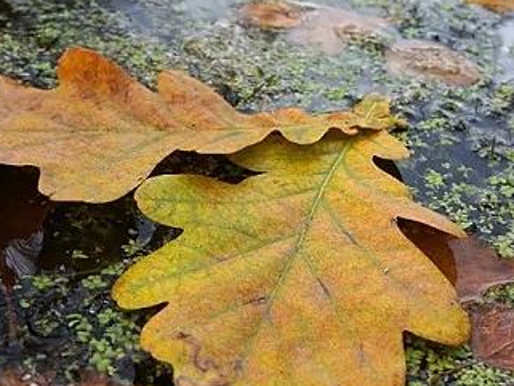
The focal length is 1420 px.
Under 10 cm from the camera, the yellow oak leaf located at 289,282? Answer: no
Need the closer of point 324,92 and point 418,271 to the camera. Answer: point 418,271
Which is the more faraway one, point 117,162 or point 511,157? Answer: point 511,157
Please compute the straight-line distance between the yellow oak leaf located at 289,282 and point 418,271. (Unit: cm) Answer: roughly 2.8 cm
